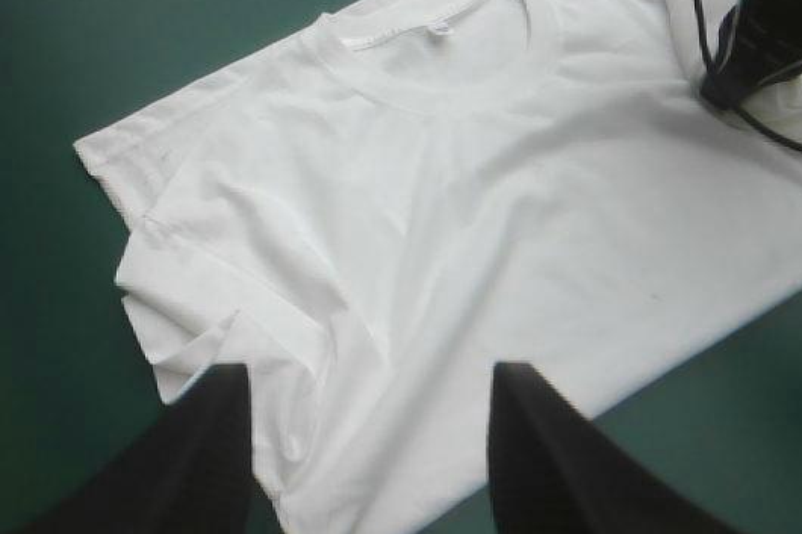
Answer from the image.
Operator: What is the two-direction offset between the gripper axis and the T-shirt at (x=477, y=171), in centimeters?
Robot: right 7, down 7
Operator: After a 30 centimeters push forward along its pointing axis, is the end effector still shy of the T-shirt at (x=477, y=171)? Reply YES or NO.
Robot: YES
